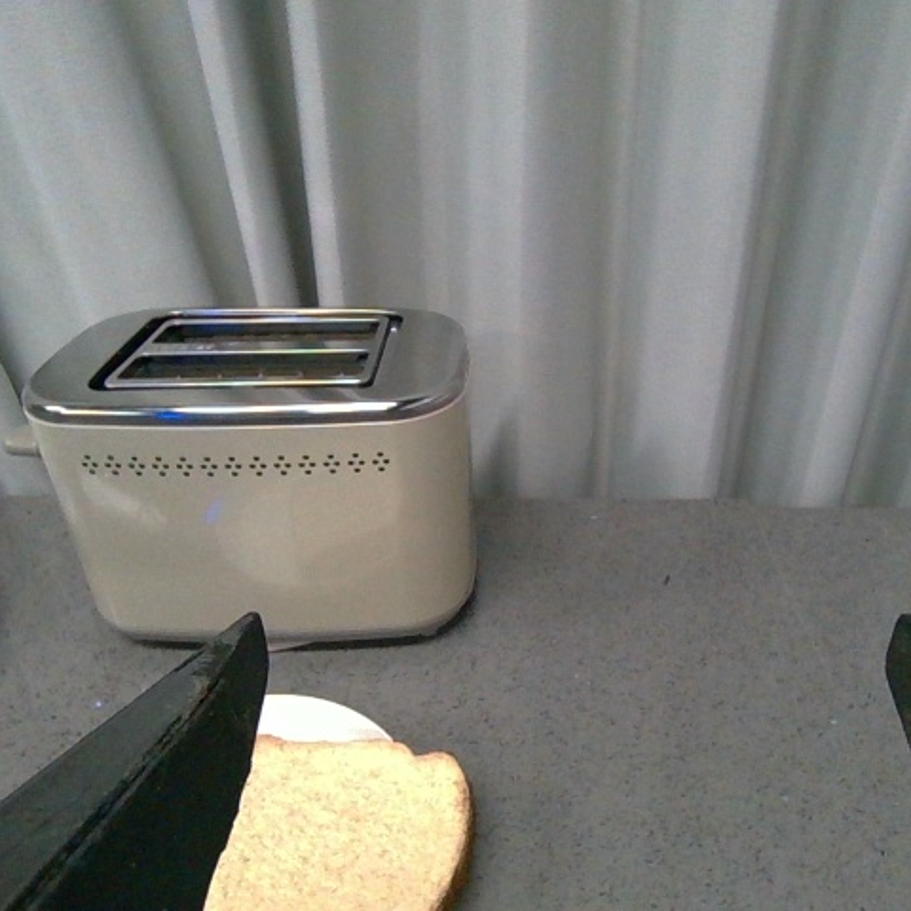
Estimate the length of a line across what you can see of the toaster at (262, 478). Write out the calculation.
True size: about 23.6 cm
Edge pixels: (52, 478), (469, 478)
Size in pixels = 469 - 52 = 417 px
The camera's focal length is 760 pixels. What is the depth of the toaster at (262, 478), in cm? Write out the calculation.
Depth = focal length * true size / size in pixels = 760 * 23.6 / 417 = 43.0 cm
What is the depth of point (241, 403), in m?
0.399
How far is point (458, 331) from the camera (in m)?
0.489
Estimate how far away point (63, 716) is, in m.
0.446
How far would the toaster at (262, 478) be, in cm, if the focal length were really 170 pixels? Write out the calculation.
Depth = focal length * true size / size in pixels = 170 * 23.6 / 417 = 9.6 cm
